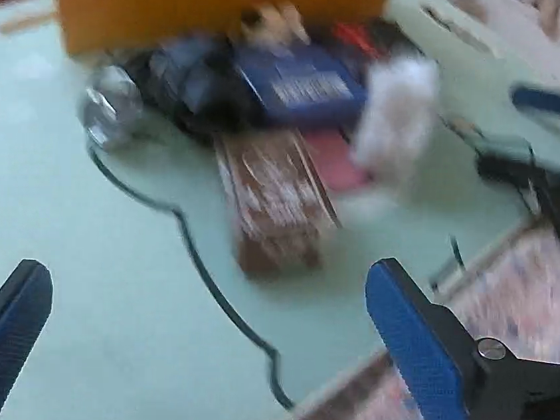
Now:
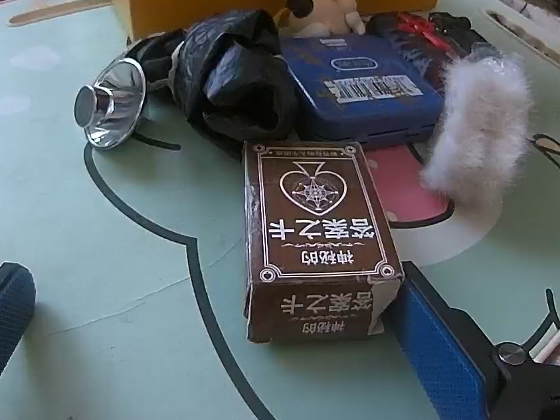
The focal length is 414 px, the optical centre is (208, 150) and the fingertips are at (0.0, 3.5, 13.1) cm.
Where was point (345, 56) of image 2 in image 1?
[290, 63]
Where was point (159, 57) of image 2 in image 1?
[141, 69]
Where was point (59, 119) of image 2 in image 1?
[64, 121]
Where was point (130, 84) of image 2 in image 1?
[124, 94]
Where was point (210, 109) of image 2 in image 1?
[189, 116]
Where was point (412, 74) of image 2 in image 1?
[345, 76]
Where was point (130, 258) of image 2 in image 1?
[135, 229]
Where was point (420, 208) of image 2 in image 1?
[350, 177]
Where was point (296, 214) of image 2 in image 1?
[262, 189]
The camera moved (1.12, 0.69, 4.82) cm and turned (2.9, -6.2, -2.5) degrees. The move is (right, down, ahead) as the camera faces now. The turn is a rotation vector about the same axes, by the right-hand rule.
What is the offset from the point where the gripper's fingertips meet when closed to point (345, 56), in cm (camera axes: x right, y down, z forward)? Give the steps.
In image 1: (290, 63)
Lens distortion: too large to triangulate
Estimated depth ~ 17.3 cm
Right of the camera ~ 6.1 cm
Down from the camera ~ -4.2 cm
From the fingertips = (right, down, depth) - fingertips = (6.1, -4.2, 17.3) - (0.0, 3.5, 13.1) = (6.1, -7.7, 4.2) cm
Would closing now pinch that exact spot? no
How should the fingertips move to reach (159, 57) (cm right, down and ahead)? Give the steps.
In image 1: (141, 69)
Lens distortion: small
Corrected for the turn = (141, 69) rotated by (-2.9, 6.2, 2.5) degrees = (190, 90)
Disparity in y = 90 - 57 = 33 px
Pixels from centre = 90 - 150 = -60 px
Depth = (focal length * move down - pixels from centre * move ahead) / disparity = (414 * 0.69 - (-60) * 4.82) / 33 = (285.66 - (-289.2)) / 33 = 574.86 / 33 = 17.4 cm
Right of the camera = (x - centre x) * depth / focal length = (159 - 208) * 17.4 / 414 = -2.1 cm
Down from the camera = (y - centre y) * depth / focal length = (57 - 150) * 17.4 / 414 = -3.9 cm
From the fingertips = (right, down, depth) - fingertips = (-2.1, -3.9, 17.4) - (0.0, 3.5, 13.1) = (-2.1, -7.4, 4.3) cm
Would closing now pinch that exact spot? no
